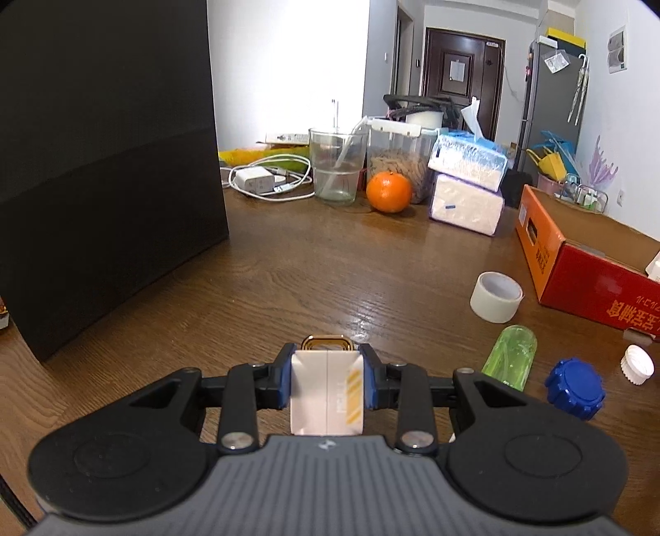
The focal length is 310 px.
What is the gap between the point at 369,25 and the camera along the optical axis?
1995mm

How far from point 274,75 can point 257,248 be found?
2.974m

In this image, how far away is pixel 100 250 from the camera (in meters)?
0.207

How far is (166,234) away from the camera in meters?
0.266

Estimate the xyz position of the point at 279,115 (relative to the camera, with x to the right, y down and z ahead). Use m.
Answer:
(-0.493, -1.585, 2.754)

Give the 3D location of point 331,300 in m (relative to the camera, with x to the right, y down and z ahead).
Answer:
(0.002, 0.021, 0.259)

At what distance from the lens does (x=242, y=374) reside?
0.092 metres

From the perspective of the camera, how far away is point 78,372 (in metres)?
0.168

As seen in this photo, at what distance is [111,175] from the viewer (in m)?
0.198

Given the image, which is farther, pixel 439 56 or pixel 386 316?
pixel 439 56

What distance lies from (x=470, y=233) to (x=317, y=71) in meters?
2.679

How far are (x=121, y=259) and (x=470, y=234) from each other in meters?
0.411

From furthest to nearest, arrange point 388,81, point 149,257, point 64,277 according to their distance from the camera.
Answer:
point 388,81, point 149,257, point 64,277

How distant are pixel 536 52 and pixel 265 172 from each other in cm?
297.8

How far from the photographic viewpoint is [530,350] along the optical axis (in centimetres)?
17.2

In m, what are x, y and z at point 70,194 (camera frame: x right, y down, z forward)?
(-0.199, -0.062, 0.170)

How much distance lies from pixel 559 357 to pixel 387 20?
335.4cm

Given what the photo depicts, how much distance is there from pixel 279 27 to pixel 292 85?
0.670 meters

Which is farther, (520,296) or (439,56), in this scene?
(439,56)

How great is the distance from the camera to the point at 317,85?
243.6cm

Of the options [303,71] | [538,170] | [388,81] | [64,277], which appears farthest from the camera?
[388,81]

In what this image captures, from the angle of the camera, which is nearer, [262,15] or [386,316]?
[386,316]

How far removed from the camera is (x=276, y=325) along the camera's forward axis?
232mm
